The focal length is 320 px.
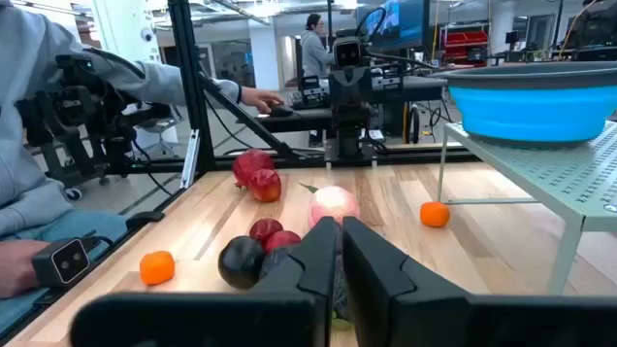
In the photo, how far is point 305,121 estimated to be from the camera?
1107mm

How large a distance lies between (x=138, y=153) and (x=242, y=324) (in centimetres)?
95.7

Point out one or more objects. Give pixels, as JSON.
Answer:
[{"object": "person", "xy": [10, 145]}]

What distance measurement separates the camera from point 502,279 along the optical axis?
1.150ft

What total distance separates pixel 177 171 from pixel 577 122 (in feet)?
2.55

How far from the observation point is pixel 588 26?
12.342 ft

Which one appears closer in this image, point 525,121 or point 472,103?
point 525,121

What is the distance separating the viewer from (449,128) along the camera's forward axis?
0.49 m

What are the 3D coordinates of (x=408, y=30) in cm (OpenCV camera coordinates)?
(31.3, -44.5, 98.2)

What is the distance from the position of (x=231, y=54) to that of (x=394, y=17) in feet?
13.40

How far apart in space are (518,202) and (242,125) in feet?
2.11

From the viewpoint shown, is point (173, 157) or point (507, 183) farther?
point (173, 157)

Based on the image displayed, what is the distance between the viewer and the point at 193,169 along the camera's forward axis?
0.72 m

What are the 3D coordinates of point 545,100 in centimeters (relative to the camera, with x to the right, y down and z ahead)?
(23.1, -7.1, 30.5)

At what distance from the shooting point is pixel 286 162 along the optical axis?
767 millimetres

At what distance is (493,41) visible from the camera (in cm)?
443.8

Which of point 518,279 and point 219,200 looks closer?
point 518,279

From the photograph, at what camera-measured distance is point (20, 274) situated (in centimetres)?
37.2
